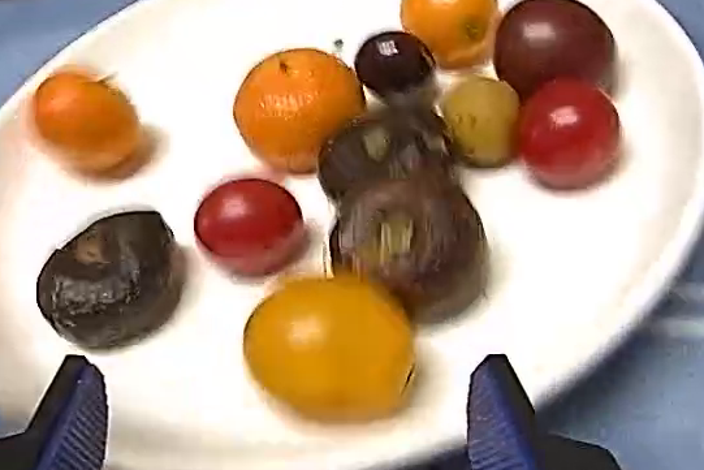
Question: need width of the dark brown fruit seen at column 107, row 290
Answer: The true width of the dark brown fruit seen at column 107, row 290 is 1.7 inches.

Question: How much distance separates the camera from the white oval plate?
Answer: Seen from the camera, the white oval plate lies at a depth of 8.2 inches.

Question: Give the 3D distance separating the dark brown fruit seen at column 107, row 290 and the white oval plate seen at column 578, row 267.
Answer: The real-world distance between the dark brown fruit seen at column 107, row 290 and the white oval plate seen at column 578, row 267 is approximately 5.2 inches.

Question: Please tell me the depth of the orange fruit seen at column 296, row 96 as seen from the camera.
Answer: The picture puts the orange fruit seen at column 296, row 96 at a depth of 10.2 inches.

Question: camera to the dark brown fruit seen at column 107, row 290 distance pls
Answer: In camera coordinates, the dark brown fruit seen at column 107, row 290 has a depth of 8.7 inches.

